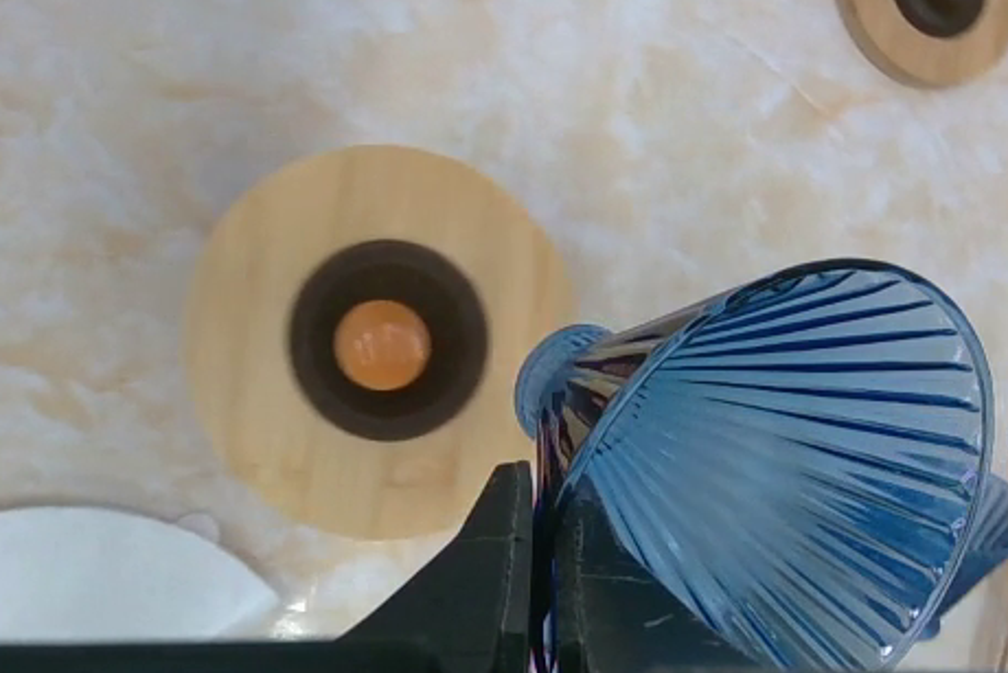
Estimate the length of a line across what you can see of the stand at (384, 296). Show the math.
True size ≈ 11.7 cm
Endpoints: (310, 525), (430, 154)
Apparent size = √((430 − 310)² + (525 − 154)²) = 390 px
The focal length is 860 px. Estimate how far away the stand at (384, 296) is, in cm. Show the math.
Depth = focal length × true size ÷ apparent size = 860 × 11.7 ÷ 390 = 25.8 cm
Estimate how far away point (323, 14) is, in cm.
39.2
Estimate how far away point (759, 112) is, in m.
0.46
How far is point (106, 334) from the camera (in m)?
0.36
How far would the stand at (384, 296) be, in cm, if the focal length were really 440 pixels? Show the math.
Depth = focal length × true size ÷ apparent size = 440 × 11.7 ÷ 390 = 13.2 cm
